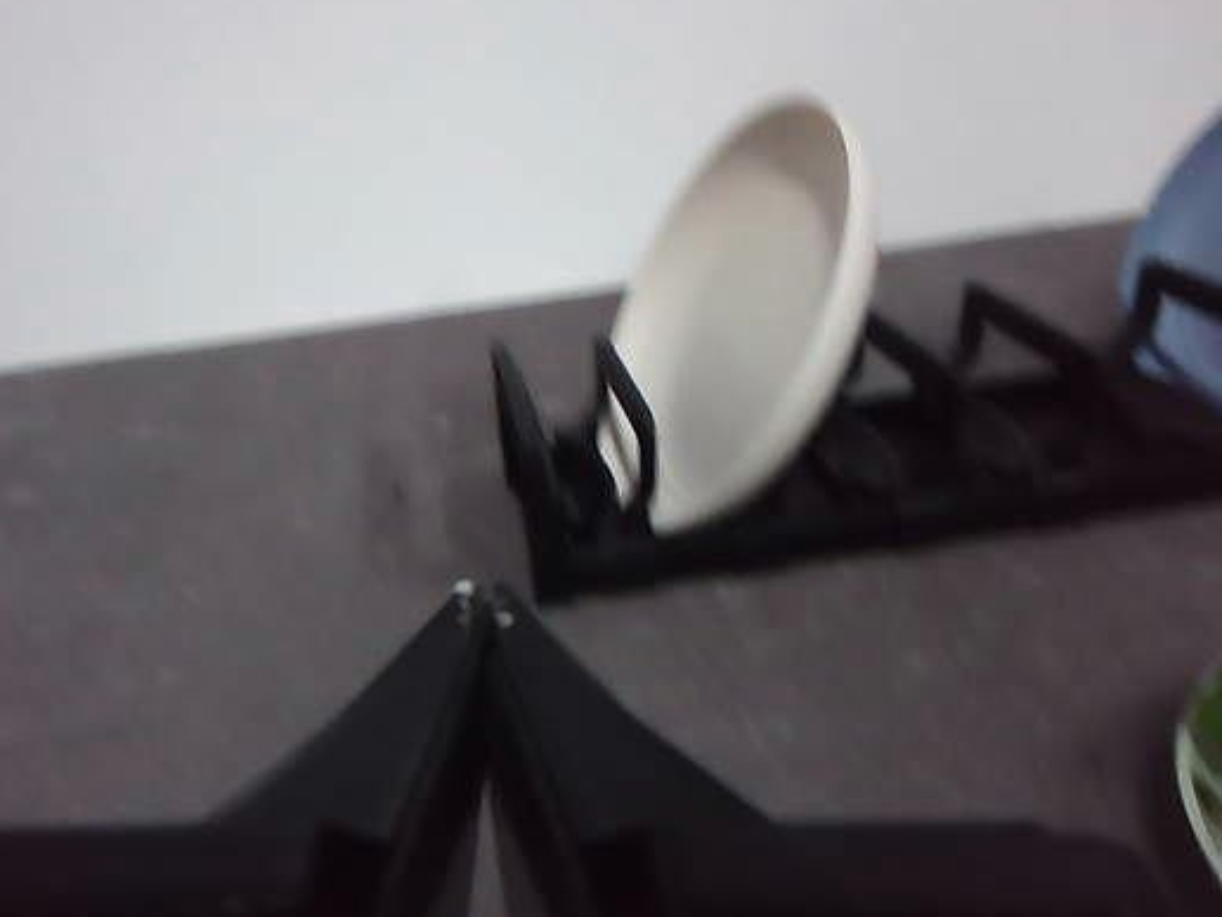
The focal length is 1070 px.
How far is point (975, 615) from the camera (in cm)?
41.7
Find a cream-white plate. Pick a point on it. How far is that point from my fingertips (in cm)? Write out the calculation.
Where the fingertips would meet: at (482, 619), depth ≈ 13.3 cm
Cream-white plate: at (750, 320), depth ≈ 48.4 cm
Forward = object depth - fingertip depth = 48.4 - 13.3 = 35.1 cm
Right of the fingertips ≈ 12.0 cm
Down from the fingertips ≈ -6.4 cm
Total distance = √(forward² + right² + down²) = √(35.1² + 12.0² + (-6.4)²) = 37.6 cm
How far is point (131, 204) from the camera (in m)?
0.757
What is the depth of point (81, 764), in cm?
39.9
